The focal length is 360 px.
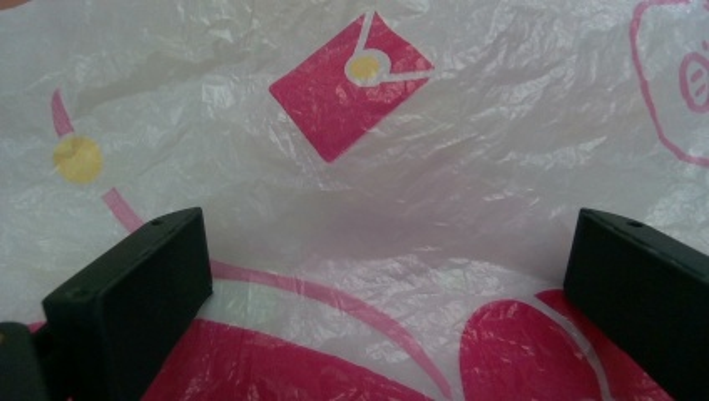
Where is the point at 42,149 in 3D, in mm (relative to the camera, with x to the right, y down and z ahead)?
(-117, -19, 135)

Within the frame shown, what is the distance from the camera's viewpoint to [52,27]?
146 mm

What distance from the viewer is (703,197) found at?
0.401ft

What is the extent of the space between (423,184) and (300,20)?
85 mm

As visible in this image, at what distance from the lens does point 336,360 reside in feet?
0.351

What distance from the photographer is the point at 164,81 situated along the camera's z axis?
14.3cm

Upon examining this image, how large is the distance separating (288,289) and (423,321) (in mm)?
44

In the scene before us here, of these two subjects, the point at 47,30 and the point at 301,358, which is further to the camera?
the point at 47,30

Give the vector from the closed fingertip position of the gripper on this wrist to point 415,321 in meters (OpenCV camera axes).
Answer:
(0.010, 0.031, 0.000)

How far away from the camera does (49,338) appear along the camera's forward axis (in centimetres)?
5.5

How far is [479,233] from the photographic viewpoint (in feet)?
0.394

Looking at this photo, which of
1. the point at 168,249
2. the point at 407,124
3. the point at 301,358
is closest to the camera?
the point at 168,249

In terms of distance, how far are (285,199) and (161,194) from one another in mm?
46

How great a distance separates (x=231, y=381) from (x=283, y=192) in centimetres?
6.0

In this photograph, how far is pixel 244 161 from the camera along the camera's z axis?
12.9cm

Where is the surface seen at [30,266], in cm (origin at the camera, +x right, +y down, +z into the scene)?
(-10.6, 2.2, 11.9)

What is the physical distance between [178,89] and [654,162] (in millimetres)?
179

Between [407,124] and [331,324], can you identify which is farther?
[407,124]

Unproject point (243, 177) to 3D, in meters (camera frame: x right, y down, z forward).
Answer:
(-0.039, -0.008, 0.127)

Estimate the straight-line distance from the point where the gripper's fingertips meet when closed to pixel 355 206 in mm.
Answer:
14

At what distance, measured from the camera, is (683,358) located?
0.065 meters

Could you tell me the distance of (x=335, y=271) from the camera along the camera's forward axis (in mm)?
122

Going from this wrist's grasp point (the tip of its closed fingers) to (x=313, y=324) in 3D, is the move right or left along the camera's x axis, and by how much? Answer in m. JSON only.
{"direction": "left", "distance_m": 0.021}

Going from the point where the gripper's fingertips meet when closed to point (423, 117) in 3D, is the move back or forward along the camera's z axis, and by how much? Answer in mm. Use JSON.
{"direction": "forward", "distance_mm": 21}

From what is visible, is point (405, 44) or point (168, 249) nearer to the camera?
point (168, 249)

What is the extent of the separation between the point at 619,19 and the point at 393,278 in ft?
0.454

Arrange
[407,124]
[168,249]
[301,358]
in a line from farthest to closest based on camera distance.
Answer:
[407,124]
[301,358]
[168,249]
